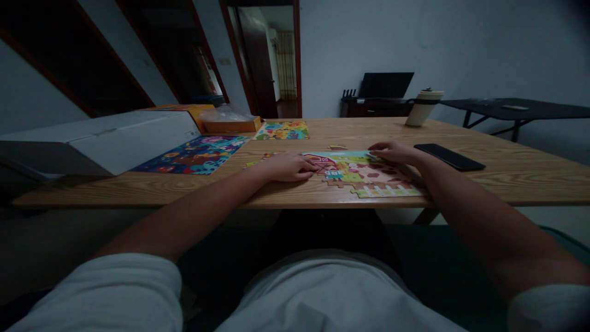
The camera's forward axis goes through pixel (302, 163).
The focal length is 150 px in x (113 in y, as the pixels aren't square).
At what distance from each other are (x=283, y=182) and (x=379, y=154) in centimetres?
27.4

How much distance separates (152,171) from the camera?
394 millimetres

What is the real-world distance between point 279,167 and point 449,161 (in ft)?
1.495

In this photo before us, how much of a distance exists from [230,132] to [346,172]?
1.852 feet

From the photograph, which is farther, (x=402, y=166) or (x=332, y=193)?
(x=402, y=166)

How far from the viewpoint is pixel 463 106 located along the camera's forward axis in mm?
1451

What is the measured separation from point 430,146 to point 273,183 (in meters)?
0.544

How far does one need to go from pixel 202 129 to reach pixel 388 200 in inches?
30.62

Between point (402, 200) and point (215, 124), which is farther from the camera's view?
point (215, 124)

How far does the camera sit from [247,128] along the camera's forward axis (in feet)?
2.156

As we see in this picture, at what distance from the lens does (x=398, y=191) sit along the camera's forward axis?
31.1 centimetres

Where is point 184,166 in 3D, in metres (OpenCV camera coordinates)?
(-0.330, 0.011, 0.407)

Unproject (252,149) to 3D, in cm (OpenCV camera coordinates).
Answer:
(-17.5, -6.5, 50.7)

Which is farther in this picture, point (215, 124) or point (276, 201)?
point (215, 124)

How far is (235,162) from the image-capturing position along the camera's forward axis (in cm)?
42.7

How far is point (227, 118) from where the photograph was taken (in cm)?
57.6

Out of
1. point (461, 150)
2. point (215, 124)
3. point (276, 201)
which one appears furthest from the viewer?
point (215, 124)

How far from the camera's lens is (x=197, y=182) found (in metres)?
0.348

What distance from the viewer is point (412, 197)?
0.299m

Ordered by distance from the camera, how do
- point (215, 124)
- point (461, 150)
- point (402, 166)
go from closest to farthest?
1. point (402, 166)
2. point (461, 150)
3. point (215, 124)

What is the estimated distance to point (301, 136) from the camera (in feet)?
2.002

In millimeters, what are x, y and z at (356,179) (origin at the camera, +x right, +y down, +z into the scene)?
(130, 52, 351)

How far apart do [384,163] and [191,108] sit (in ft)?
2.522
